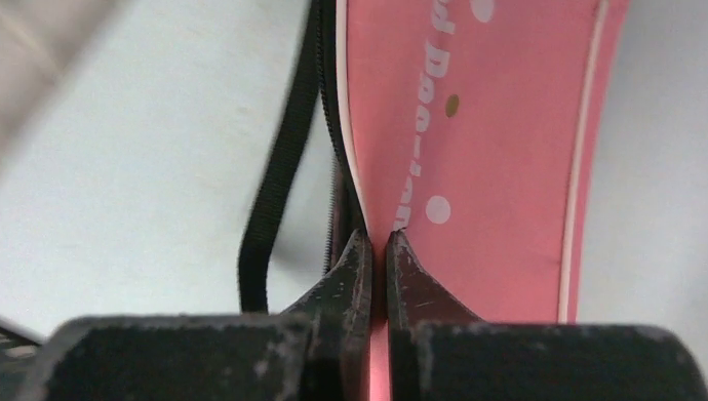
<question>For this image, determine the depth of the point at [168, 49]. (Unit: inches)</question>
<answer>Somewhere near 9.9 inches.</answer>
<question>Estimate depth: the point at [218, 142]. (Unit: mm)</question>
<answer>Close to 251 millimeters.</answer>
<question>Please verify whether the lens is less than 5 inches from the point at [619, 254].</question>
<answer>no</answer>
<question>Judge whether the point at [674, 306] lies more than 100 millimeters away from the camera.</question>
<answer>yes</answer>
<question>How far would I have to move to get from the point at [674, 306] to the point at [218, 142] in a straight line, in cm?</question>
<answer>Roughly 28.4 centimeters.</answer>
